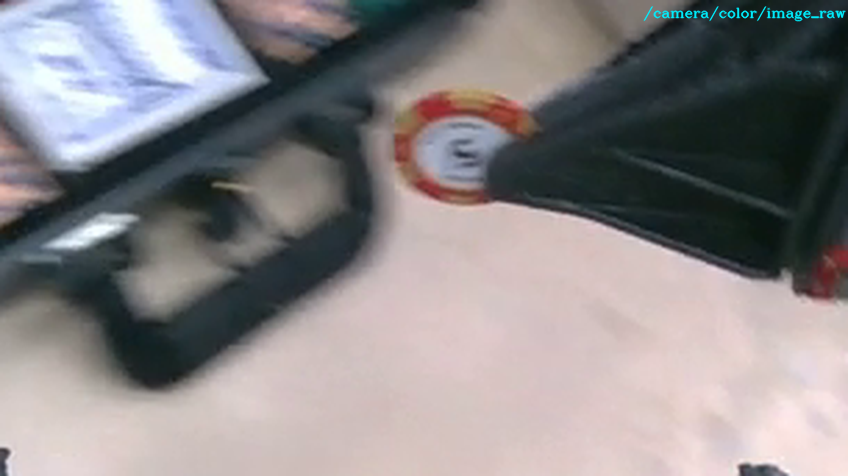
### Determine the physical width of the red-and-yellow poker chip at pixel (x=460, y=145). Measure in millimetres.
27

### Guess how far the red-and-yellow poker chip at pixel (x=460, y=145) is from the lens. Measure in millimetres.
313

